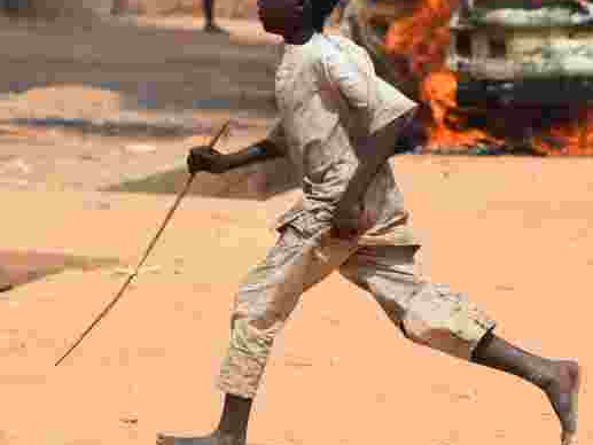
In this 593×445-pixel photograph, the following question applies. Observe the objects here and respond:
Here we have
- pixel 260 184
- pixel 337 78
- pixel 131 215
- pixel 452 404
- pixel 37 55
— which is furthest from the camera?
pixel 37 55

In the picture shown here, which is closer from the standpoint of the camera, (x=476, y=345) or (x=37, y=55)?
(x=476, y=345)

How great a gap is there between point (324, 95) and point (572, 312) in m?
3.33

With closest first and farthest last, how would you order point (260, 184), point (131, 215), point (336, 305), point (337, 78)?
point (337, 78) → point (336, 305) → point (131, 215) → point (260, 184)

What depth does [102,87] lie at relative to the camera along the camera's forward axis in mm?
20839

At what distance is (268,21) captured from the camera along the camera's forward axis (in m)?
5.85

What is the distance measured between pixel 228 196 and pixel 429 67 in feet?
9.36

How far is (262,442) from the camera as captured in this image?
664 cm

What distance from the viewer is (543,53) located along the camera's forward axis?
1501 centimetres

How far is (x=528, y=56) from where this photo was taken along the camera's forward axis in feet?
49.3

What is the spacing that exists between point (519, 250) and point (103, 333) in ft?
9.98

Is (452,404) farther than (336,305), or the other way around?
(336,305)

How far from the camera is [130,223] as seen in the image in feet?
35.6

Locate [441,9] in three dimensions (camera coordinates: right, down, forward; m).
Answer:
(1.06, -1.57, 16.24)

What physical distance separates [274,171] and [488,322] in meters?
8.40

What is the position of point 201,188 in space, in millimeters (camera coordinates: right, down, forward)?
(-566, -202, 13219)

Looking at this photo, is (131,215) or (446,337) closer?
(446,337)

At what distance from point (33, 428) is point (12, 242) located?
352 centimetres

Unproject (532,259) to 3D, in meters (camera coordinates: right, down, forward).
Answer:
(1.11, 0.18, 10.36)

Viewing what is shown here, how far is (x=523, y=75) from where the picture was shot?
49.4ft

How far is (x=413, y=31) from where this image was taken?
52.6 ft

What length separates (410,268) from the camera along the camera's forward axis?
19.6ft

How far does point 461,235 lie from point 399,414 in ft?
13.8
